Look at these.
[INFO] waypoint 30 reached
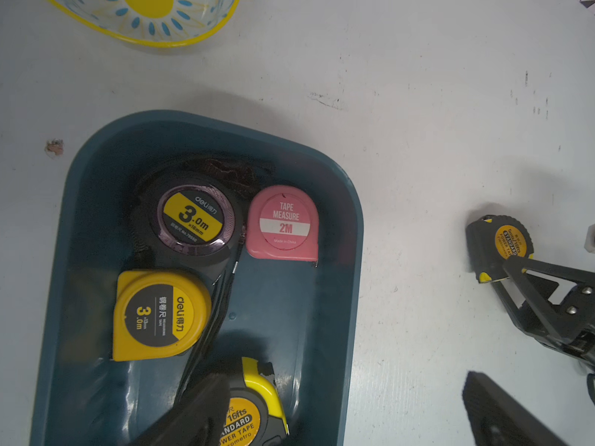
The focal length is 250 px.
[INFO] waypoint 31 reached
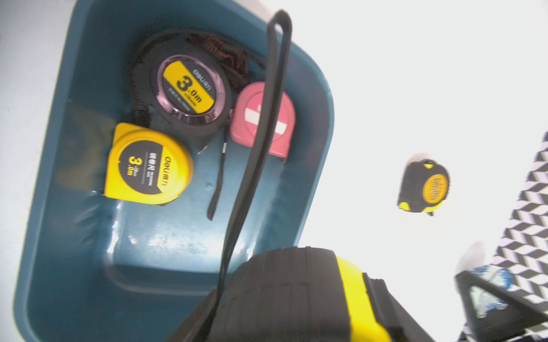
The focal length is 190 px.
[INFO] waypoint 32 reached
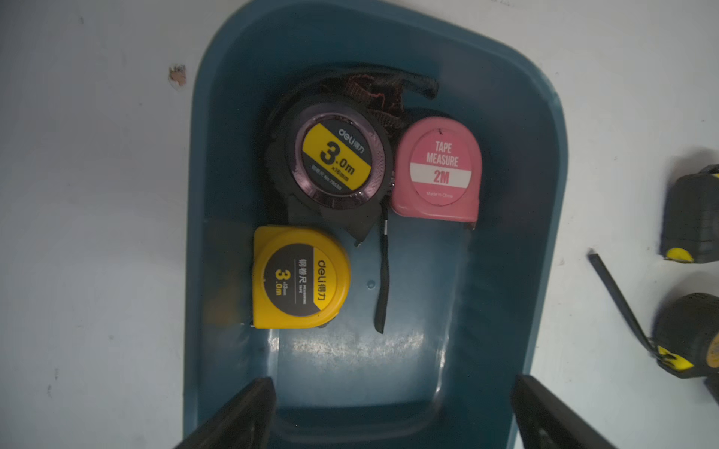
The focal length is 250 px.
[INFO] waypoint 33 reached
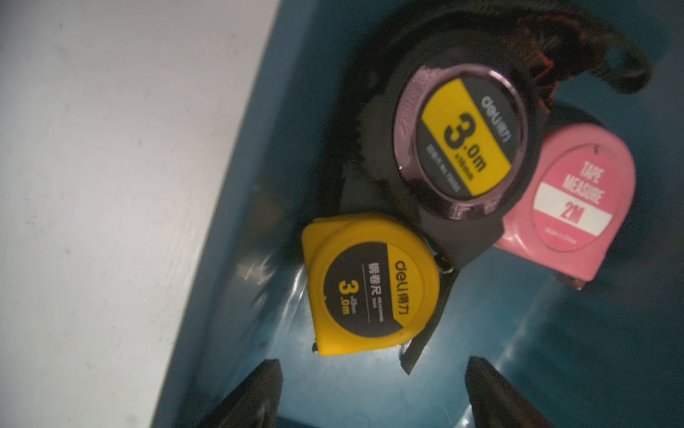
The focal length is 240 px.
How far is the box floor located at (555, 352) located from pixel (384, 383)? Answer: 9.6 centimetres
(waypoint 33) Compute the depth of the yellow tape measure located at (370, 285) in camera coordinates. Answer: 8.2 centimetres
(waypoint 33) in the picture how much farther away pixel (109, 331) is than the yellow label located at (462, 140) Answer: 4.9 centimetres
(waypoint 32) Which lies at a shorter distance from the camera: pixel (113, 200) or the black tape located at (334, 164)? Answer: the black tape located at (334, 164)
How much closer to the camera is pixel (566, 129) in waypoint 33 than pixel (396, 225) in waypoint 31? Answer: 24.1 centimetres
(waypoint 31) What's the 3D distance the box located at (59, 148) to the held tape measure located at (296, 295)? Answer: 14.2 centimetres
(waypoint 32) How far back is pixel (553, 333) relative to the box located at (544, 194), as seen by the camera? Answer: 8.9 centimetres
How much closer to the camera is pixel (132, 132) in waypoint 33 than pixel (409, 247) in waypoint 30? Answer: 17.3 centimetres
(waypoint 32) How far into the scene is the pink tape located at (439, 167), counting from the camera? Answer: 14.9 centimetres
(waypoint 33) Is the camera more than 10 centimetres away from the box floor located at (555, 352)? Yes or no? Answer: yes
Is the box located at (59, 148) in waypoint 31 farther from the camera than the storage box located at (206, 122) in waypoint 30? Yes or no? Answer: no
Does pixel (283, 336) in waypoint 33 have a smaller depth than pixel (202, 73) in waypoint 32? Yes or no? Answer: no
